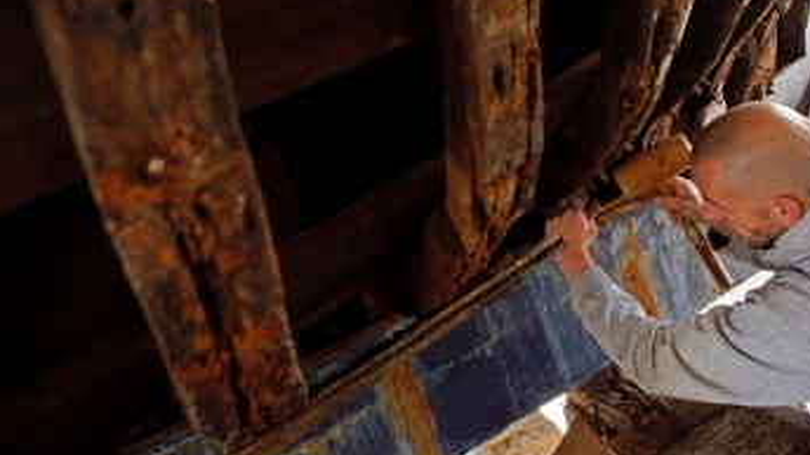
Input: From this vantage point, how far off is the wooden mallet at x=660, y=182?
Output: 150.6 cm
